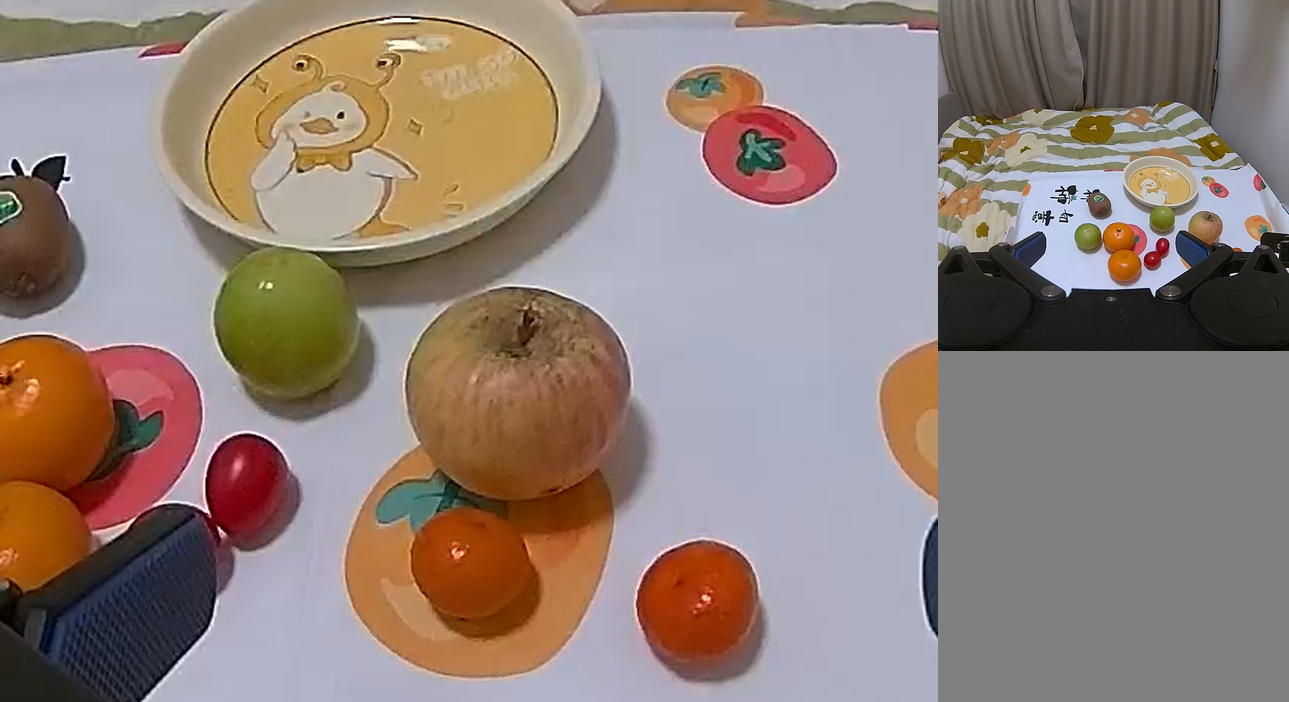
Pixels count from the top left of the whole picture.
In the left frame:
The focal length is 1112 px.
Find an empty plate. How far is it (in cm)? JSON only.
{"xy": [376, 0], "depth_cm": 55.2}
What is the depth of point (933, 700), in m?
0.327
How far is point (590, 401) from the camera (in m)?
0.348
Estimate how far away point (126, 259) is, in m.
0.464
